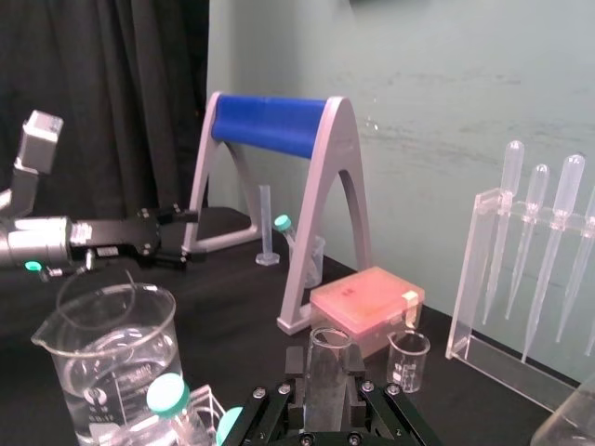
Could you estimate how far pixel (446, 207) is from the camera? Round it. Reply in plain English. About 0.74 meters.
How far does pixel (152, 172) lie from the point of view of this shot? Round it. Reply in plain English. Somewhere near 1.05 meters.
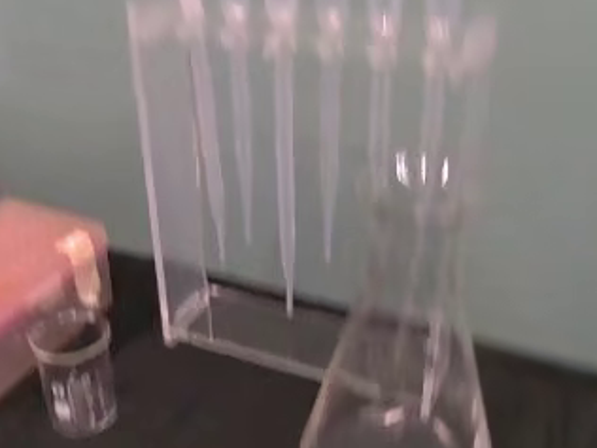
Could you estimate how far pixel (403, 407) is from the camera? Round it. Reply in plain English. About 0.34 meters.
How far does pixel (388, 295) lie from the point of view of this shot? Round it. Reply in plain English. Somewhere near 0.29 meters.
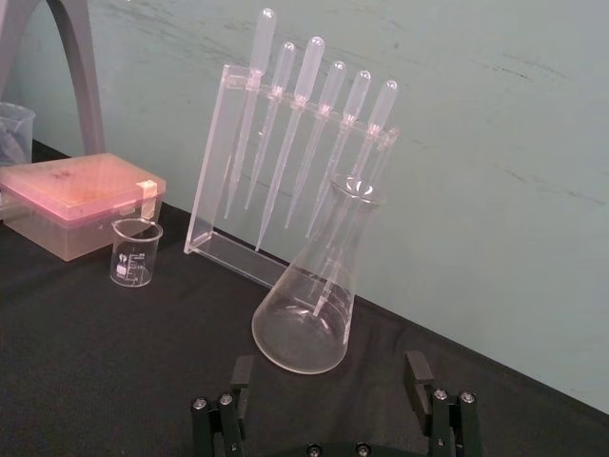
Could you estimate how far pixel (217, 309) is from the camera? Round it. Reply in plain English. About 0.33 meters.
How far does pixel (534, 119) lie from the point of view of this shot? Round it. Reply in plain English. Somewhere near 0.52 meters.
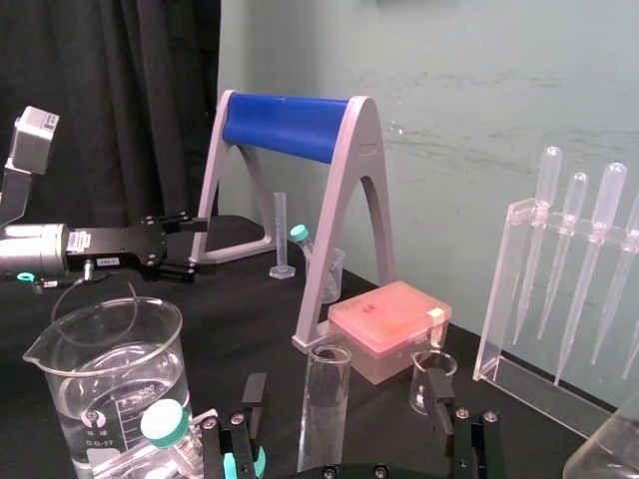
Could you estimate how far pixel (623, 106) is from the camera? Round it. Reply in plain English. About 0.53 meters.
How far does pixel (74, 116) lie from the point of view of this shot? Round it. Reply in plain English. Somewhere near 1.04 meters.
